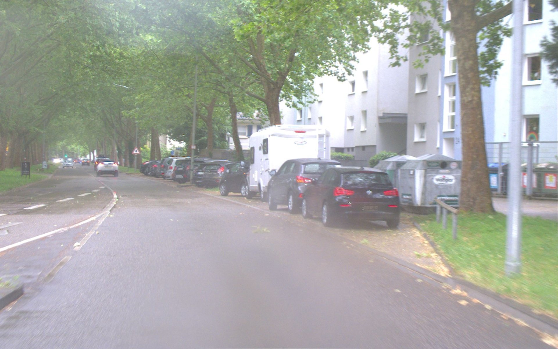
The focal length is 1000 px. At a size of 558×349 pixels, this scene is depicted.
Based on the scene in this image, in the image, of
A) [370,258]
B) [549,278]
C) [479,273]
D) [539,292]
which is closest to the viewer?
[539,292]

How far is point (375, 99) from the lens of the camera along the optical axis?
69537mm

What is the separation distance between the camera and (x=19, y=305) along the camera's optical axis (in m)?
10.0

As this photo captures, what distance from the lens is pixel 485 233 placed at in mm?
19039

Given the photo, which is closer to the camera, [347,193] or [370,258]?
[370,258]

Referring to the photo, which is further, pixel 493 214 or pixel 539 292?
pixel 493 214

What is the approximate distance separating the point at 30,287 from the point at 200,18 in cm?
3843

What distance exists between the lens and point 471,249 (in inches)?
598

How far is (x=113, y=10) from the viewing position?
42253 millimetres

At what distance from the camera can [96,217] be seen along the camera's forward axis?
79.0 feet

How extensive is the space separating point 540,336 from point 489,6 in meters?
19.6

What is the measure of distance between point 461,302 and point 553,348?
8.84 ft

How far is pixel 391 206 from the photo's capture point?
22824 millimetres

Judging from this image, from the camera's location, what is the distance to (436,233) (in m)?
19.7

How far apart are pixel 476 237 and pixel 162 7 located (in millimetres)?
31323

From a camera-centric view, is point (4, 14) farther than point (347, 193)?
Yes

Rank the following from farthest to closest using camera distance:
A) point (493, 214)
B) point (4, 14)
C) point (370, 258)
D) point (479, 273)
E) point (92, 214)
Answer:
point (4, 14) → point (92, 214) → point (493, 214) → point (370, 258) → point (479, 273)

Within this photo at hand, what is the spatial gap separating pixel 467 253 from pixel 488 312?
445 cm

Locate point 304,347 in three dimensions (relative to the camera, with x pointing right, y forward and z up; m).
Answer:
(0.22, 7.91, -1.39)

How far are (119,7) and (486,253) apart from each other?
29638 millimetres

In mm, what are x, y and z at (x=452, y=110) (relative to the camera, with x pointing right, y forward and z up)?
(8837, 50276, 3025)

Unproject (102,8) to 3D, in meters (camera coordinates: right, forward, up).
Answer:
(-7.27, 41.45, 6.70)

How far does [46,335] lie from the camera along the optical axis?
8.27 metres
